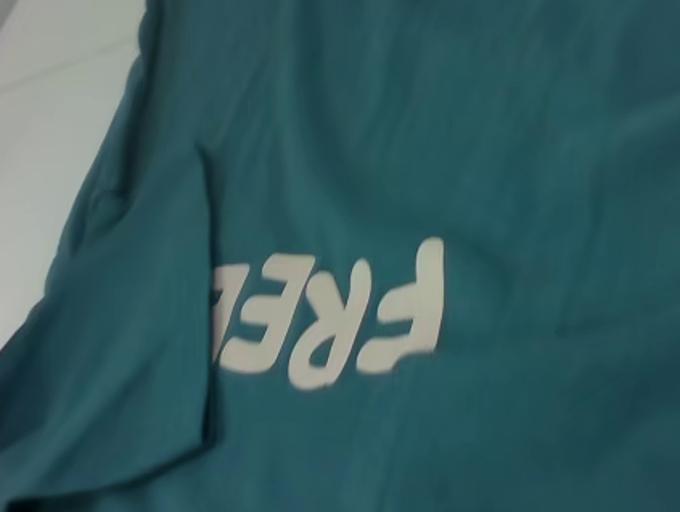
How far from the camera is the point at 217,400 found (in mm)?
382

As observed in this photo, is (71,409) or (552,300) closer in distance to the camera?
(552,300)

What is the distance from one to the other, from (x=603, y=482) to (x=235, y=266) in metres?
0.218

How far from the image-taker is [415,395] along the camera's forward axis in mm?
303

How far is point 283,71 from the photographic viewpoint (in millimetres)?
479

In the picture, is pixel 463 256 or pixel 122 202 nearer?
pixel 463 256

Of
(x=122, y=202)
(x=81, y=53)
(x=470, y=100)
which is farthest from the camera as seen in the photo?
(x=81, y=53)

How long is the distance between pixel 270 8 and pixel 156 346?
0.700ft

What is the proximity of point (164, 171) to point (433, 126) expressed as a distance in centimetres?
18.4

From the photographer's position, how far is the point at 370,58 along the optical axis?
17.26 inches

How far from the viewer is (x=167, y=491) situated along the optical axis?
37.2 cm

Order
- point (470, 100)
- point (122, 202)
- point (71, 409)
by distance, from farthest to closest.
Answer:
point (122, 202) > point (71, 409) > point (470, 100)

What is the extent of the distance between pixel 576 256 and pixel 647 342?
4.4cm

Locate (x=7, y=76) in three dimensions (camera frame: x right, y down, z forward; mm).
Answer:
(-281, -152, 832)

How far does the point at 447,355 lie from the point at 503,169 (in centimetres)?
7.3

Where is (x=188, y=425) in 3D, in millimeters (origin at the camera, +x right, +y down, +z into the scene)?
(-58, 65, 378)

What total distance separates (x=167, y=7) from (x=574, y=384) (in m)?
0.457

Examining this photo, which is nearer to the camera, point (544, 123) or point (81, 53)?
point (544, 123)

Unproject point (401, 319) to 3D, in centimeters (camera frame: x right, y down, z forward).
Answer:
(2.1, 2.2, 33.1)

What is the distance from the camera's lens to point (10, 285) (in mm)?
591

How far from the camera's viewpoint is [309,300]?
375 mm

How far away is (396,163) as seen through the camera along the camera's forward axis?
383 mm

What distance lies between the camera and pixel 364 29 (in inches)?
17.99
